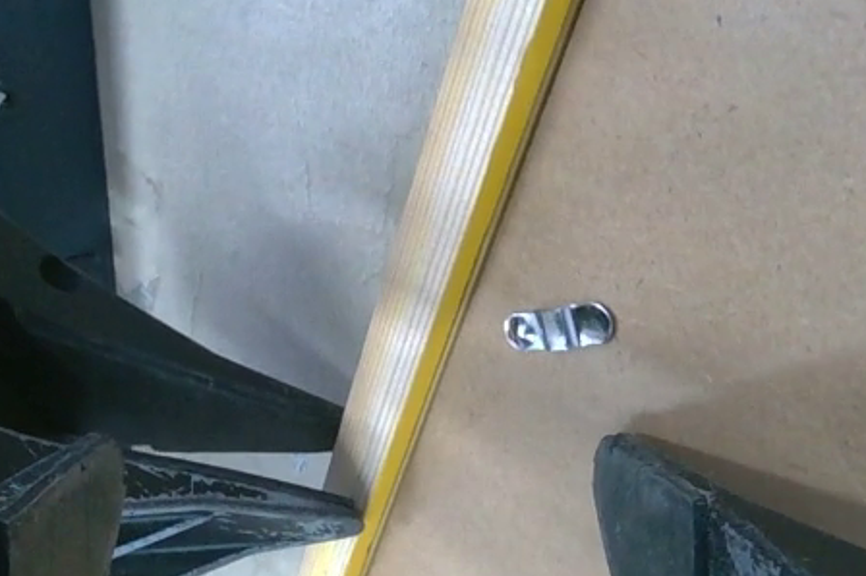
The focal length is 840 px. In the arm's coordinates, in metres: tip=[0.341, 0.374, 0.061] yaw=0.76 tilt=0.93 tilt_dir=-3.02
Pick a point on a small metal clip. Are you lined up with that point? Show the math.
Small metal clip: at (565, 327)
Going straight down, the gripper lands at: (502, 387)
Gap right in the picture ≈ 0.015 m
Gap up in the picture ≈ 0.017 m
Picture right, in the arm's axes = (cos(yaw), sin(yaw)) = (cos(0.76), sin(0.76)) = (0.725, 0.689)
Picture up, in the arm's axes = (-sin(yaw), cos(yaw)) = (-0.689, 0.725)
Move = gap right × picture right + gap up × picture up = 0.015 × (0.725, 0.689) + 0.017 × (-0.689, 0.725) = (-0.001, 0.023) m
Target = tip + move = (0.341, 0.374) + (-0.001, 0.023) = (0.340, 0.397) m
Distance to move = √((-0.001)² + 0.023²) = 0.023 m
Lined up (within 0.02 m)? 0.023 ≥ 0.02, so no
